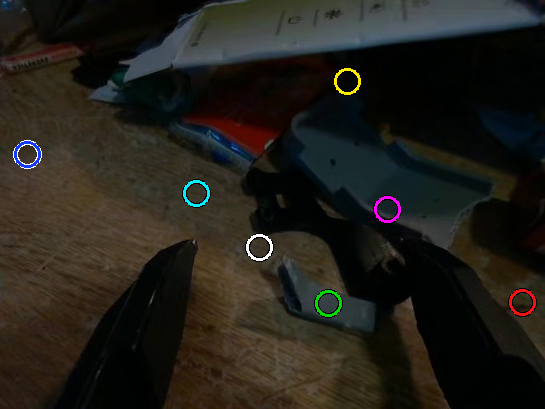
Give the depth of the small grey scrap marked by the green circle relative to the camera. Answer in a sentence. Measured from the camera, the small grey scrap marked by the green circle is 10.8 cm away.
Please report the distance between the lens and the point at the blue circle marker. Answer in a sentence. The point at the blue circle marker is at a depth of 15.1 cm.
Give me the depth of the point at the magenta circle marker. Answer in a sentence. From the viewpoint of this photo, the point at the magenta circle marker is 13.4 cm away.
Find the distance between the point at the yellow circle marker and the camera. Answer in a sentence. The camera depth at the point at the yellow circle marker is 20.4 cm.
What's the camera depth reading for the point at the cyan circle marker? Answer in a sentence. Looking through the camera, the point at the cyan circle marker is about 14.3 cm away.
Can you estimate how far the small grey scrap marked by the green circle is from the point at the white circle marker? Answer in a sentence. distance from the point at the white circle marker to the small grey scrap marked by the green circle is roughly 3.2 cm
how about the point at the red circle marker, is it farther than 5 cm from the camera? yes
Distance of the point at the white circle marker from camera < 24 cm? yes
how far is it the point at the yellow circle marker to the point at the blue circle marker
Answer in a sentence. Measured point to point, the point at the yellow circle marker and the point at the blue circle marker are 16.7 cm apart.
